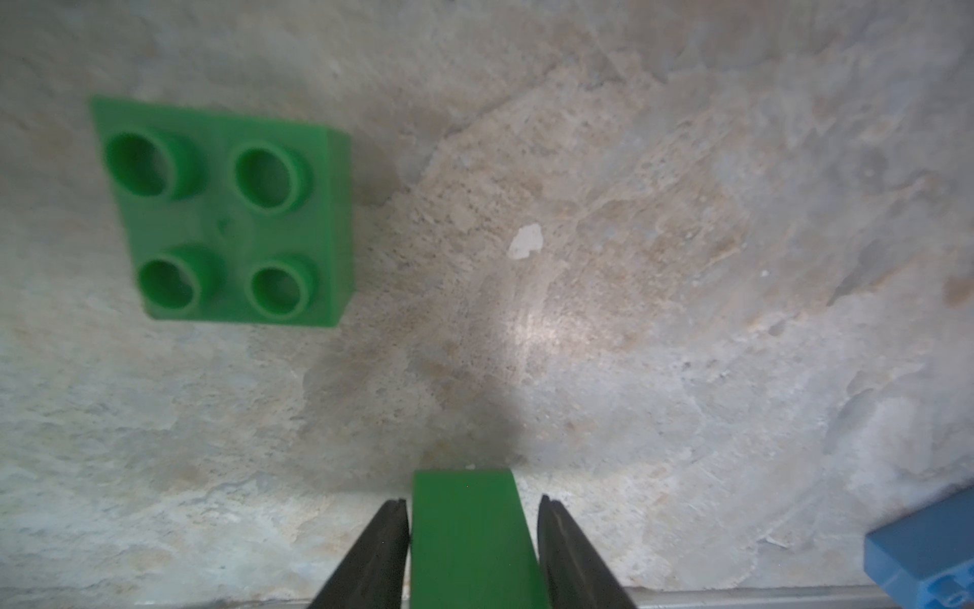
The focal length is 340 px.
Question: How far above or below the gripper's pointing line is the studs-up green brick located at (231, 189) in the wrist camera image? No need to be exact.
Answer: up: 8 centimetres

Question: what depth is the studs-up green brick located at (231, 189) at
No need to be exact.
Answer: 5 centimetres

Question: how far sideways is the studs-up green brick located at (231, 189) from the tool tip
No need to be exact.
Answer: left: 4 centimetres

